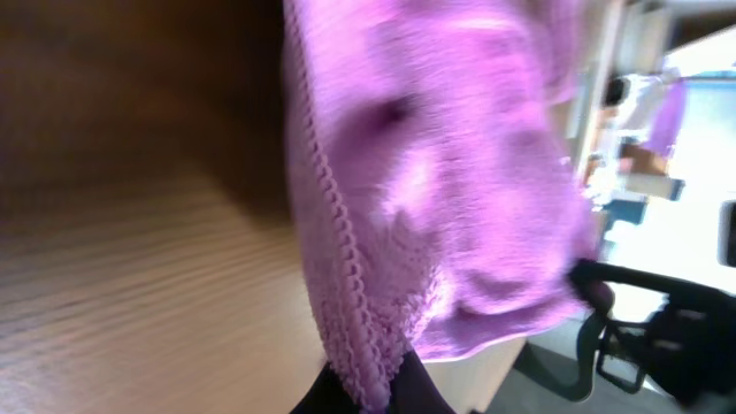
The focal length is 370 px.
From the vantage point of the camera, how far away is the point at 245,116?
4.98 inches

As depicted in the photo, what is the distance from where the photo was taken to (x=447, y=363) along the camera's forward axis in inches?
15.17

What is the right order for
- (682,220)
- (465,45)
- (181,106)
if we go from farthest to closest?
(682,220), (465,45), (181,106)

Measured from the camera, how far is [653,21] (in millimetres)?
934

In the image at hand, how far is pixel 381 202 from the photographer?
0.133 meters

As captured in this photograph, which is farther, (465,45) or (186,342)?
(465,45)

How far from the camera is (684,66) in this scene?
3.988 ft

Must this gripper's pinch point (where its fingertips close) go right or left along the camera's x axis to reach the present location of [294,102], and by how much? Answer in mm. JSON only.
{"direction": "left", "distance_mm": 22}

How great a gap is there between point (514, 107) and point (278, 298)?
149 millimetres

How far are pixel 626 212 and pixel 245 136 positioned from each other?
173.1cm

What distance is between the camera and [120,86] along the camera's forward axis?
0.094 m

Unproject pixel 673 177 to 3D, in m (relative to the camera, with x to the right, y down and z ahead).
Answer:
(1.125, -0.114, 1.375)

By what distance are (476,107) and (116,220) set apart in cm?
14.8

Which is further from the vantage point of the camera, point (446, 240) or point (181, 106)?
point (446, 240)

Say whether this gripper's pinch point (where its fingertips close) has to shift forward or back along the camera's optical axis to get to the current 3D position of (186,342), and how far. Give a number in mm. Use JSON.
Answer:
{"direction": "forward", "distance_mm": 32}

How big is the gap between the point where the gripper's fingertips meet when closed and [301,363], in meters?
0.104

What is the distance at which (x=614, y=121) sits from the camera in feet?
3.456

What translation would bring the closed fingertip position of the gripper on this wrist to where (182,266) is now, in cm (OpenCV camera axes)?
(-6.0, -1.5, 2.5)

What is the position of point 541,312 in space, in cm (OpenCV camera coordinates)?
(9.4, 5.8, 20.6)

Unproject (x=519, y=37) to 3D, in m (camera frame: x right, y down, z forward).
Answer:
(0.075, -0.086, 0.187)

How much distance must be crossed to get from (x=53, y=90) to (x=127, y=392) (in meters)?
0.089

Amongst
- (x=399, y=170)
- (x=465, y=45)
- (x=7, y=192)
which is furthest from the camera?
(x=465, y=45)

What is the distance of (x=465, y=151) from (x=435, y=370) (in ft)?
0.859

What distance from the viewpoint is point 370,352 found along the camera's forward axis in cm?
7.4

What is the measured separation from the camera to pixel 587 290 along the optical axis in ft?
0.747

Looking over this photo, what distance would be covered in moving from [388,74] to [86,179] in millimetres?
101
